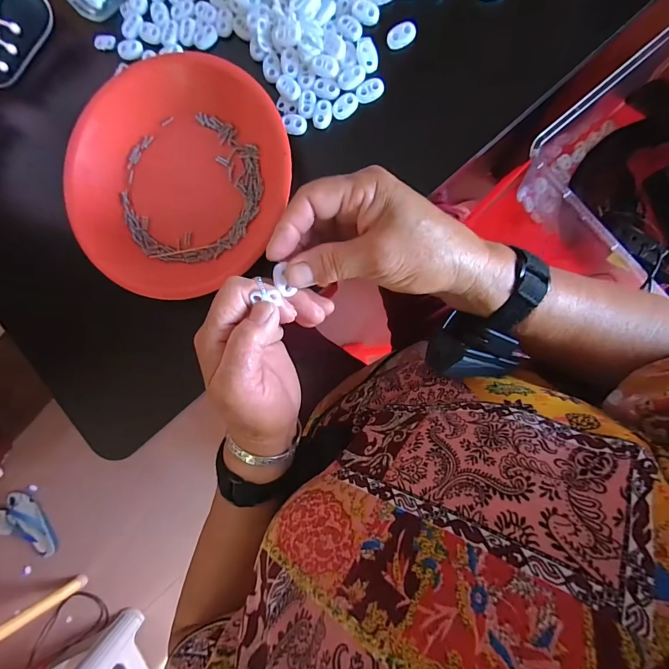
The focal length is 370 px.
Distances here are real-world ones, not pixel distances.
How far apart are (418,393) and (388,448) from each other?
2.40 inches

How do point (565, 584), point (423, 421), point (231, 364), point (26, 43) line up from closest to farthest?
point (565, 584) → point (231, 364) → point (423, 421) → point (26, 43)

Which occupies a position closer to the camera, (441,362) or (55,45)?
(441,362)

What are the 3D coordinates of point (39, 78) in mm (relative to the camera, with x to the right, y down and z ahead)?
(-286, -249, 355)

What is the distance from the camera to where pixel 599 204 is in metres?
0.531

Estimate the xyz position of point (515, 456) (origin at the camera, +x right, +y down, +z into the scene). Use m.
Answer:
(0.095, 0.064, 0.192)

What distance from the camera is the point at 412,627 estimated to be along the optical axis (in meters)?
0.163

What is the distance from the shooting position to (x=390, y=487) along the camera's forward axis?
21.8cm

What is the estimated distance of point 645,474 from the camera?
16.0cm

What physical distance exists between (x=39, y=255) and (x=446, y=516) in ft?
1.420

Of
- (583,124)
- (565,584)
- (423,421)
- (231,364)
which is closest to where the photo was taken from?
(565,584)

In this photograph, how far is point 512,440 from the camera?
200 millimetres

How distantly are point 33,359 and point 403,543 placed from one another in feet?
1.371

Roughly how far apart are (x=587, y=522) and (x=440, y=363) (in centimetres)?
12.1

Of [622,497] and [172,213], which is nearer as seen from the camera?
[622,497]

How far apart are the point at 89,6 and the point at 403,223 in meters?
0.357

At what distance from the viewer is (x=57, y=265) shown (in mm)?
386

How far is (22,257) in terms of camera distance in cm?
35.4

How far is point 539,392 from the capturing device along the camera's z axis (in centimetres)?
23.2

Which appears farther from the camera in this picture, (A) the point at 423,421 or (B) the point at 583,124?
(B) the point at 583,124

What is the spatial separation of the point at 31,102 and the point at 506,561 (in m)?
0.547

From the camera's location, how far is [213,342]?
21.9 cm

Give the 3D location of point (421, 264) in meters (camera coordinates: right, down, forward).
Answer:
(0.051, -0.041, 0.212)
